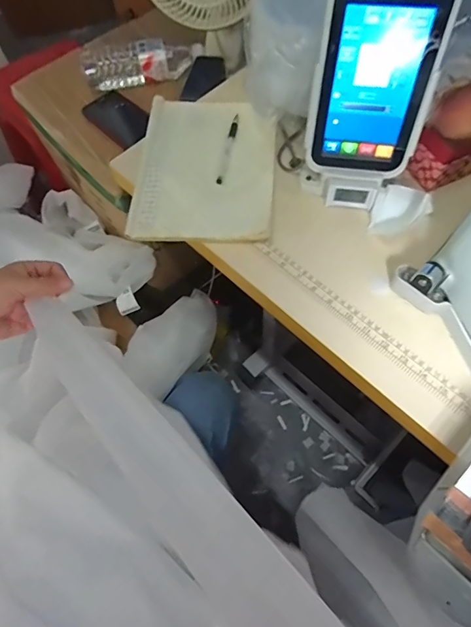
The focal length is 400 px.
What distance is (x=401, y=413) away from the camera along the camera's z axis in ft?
1.40

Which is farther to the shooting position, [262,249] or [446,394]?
[262,249]

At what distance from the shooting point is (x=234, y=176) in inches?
21.80

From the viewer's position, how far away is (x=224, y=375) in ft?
4.03

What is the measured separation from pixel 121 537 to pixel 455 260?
0.45m

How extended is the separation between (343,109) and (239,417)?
883 mm

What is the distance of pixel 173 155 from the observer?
1.906ft

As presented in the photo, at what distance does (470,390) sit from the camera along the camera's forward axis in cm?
42.7

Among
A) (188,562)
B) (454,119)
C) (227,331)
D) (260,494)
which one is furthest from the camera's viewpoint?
(227,331)

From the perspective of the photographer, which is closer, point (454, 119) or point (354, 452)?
point (454, 119)

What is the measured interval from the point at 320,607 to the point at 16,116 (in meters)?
1.36

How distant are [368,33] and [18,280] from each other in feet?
1.48

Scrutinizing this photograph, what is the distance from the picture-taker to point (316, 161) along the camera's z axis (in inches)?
20.43

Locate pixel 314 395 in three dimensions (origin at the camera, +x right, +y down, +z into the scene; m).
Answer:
(0.227, 0.235, 1.135)

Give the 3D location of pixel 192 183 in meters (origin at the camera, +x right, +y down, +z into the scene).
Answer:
(-0.060, -0.183, 0.557)

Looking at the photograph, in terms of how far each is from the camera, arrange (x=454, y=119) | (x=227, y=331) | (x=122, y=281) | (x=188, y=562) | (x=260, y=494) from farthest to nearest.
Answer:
(x=227, y=331) → (x=260, y=494) → (x=122, y=281) → (x=454, y=119) → (x=188, y=562)

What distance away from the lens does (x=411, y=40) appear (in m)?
0.41

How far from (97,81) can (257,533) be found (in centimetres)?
83.3

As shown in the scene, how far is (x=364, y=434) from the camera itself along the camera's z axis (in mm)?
1076

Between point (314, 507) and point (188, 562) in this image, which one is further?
point (314, 507)

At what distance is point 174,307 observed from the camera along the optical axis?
871mm

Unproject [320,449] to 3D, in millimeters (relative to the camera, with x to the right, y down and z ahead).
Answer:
(234, 376, 1096)

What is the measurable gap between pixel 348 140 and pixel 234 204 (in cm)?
16.2
